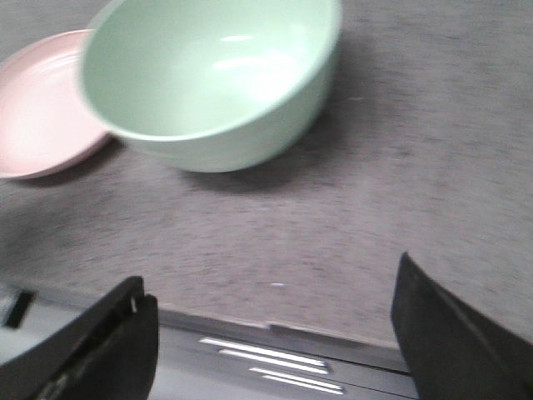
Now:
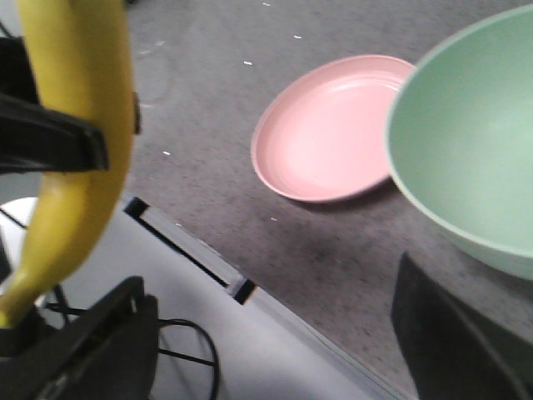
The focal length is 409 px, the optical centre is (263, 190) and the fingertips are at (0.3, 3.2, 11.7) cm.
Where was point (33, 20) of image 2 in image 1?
out of view
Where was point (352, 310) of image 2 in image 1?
[103, 259]
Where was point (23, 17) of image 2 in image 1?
out of view
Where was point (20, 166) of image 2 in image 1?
out of view
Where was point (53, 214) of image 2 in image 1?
out of view
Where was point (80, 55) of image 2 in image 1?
out of view
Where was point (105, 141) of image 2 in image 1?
out of view
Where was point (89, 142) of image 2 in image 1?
out of view
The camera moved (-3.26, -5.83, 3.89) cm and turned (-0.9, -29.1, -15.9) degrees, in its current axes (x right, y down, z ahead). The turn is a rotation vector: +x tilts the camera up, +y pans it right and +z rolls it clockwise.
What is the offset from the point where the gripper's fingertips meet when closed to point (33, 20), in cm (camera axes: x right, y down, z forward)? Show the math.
In image 1: out of view, so can't triangulate
Depth by eye ≈ 15.8 cm
Right of the camera = (x - centre x) · depth / focal length = (33 - 263) · 15.8 / 409 = -8.9 cm
Down from the camera = (y - centre y) · depth / focal length = (20 - 190) · 15.8 / 409 = -6.6 cm
Offset = (right, down, depth) - fingertips = (-8.9, -6.6, 15.8) - (0.3, 3.2, 11.7) = (-9.2, -9.8, 4.1) cm
Is that point where the fingertips would close? no
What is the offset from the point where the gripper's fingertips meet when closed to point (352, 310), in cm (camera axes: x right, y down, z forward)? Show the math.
In image 1: (103, 259)
Lens distortion: small
With the camera's turn undone = (103, 259) rotated by (0.9, 29.1, 15.9) degrees = (305, 233)
Disparity in y = 233 - 310 = -77 px
Pixels from centre = 233 - 190 = 43 px
Depth = (focal length · move down - pixels from centre · move ahead) / disparity = (409 · (-5.83) - 43 · 3.89) / (-77) = (-2384.47 - 167.27) / (-77) = -2551.74 / (-77) = 33.1 cm
Right of the camera ≈ 7.1 cm
Down from the camera ≈ 9.6 cm
Offset = (right, down, depth) - fingertips = (7.1, 9.6, 33.1) - (0.3, 3.2, 11.7) = (6.8, 6.4, 21.4) cm
Is that point where the fingertips would close? no
